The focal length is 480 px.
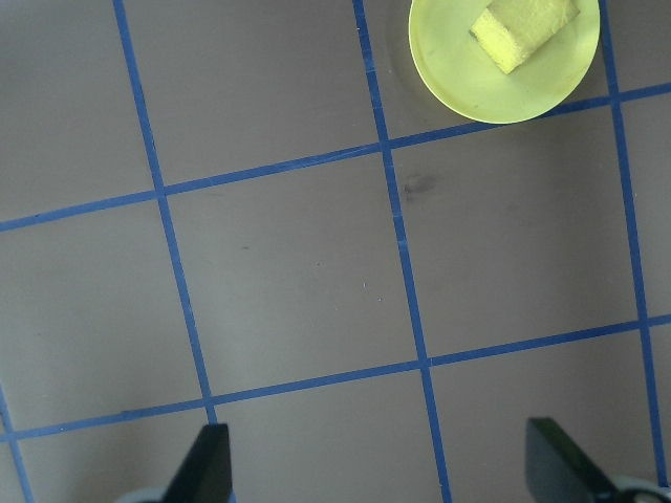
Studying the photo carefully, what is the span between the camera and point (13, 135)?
516mm

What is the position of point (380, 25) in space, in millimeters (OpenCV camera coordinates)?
(41, -228, 490)

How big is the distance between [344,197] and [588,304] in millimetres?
285

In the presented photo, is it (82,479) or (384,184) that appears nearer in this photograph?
(384,184)

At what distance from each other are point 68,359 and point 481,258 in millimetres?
472

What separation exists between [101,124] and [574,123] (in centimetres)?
49.2

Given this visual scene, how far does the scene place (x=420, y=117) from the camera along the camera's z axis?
0.500m

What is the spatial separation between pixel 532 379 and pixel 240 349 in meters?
0.322

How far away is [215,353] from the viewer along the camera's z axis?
1.769ft

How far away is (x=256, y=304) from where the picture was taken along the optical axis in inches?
20.89

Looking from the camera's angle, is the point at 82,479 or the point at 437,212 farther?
the point at 82,479

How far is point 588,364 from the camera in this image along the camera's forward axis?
0.526m

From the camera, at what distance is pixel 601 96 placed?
492 mm

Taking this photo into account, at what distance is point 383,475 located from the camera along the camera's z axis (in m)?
0.551

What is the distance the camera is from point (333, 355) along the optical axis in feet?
1.754

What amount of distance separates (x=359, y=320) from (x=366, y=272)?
5.3 cm

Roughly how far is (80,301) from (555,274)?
518 millimetres

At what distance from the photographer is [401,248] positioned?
0.518 m

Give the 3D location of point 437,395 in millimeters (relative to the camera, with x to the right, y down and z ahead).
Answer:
(108, 160, 537)

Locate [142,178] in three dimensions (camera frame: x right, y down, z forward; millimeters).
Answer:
(-211, -77, 517)
